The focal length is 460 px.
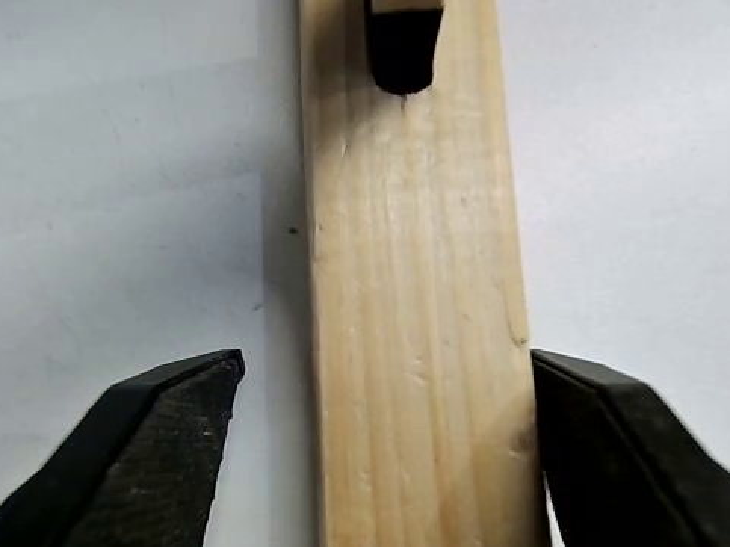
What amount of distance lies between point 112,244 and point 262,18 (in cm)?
7.2

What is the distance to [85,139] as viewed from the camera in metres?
0.12

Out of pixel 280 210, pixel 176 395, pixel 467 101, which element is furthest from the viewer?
pixel 280 210

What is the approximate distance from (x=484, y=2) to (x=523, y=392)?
7.8 centimetres

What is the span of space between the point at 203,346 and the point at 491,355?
2.60 inches

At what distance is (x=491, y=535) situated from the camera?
70 mm

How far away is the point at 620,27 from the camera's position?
5.47 inches

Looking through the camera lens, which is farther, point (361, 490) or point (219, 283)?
point (219, 283)

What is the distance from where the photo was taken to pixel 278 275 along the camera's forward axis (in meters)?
0.11

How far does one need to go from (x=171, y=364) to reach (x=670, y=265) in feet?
0.40

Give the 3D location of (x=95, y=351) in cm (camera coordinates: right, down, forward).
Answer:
(-6.3, 1.8, 10.5)

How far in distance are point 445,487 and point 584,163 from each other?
0.308 ft

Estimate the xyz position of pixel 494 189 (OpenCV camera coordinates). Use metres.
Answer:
(0.024, -0.015, 0.088)

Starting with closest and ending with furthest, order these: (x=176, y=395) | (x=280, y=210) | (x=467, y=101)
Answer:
(x=176, y=395) < (x=467, y=101) < (x=280, y=210)

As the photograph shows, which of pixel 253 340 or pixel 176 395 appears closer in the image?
pixel 176 395

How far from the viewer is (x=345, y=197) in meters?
0.09

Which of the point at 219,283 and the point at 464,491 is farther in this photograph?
the point at 219,283

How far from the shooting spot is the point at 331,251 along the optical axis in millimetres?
85

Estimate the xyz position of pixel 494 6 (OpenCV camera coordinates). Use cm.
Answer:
(2.6, -5.3, 9.9)

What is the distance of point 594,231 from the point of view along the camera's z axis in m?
0.12

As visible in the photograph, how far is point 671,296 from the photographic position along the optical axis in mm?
116

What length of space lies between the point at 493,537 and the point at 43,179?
129 mm

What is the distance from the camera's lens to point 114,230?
11.4 cm
